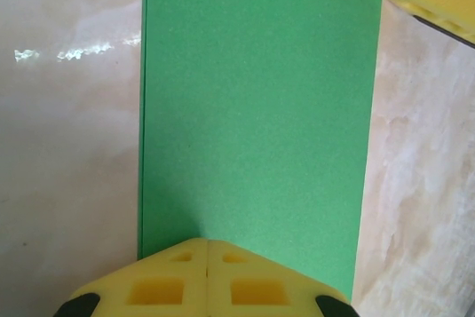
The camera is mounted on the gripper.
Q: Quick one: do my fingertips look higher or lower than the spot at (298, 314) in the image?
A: higher
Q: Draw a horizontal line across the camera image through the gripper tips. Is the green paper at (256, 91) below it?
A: no
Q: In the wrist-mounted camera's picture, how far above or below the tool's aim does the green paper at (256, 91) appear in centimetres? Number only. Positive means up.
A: 3.9
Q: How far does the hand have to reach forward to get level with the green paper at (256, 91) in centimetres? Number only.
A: 2.2
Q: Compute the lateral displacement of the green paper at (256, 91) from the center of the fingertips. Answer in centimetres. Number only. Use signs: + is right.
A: 1.3
